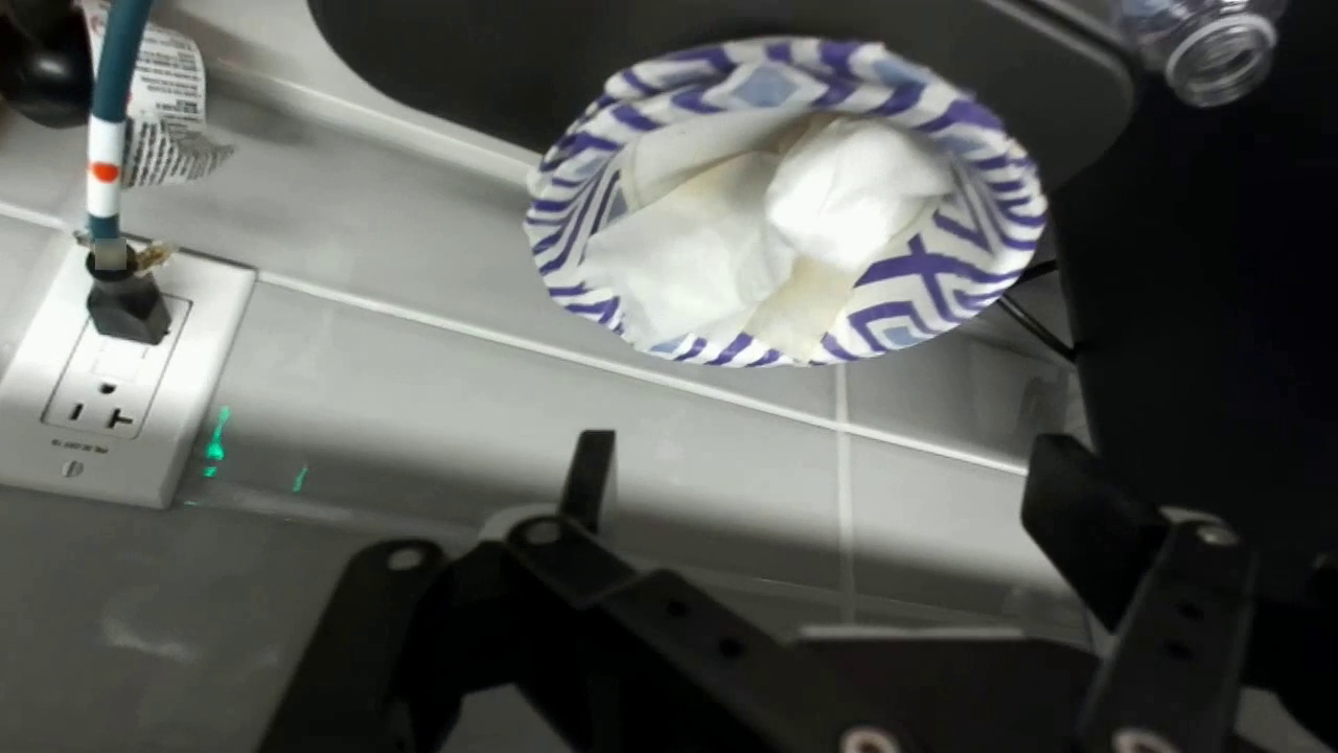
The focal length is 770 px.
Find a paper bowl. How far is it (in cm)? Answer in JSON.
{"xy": [924, 272], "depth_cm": 26.1}
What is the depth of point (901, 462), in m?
0.496
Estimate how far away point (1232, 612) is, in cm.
9.1
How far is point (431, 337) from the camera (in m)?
0.384
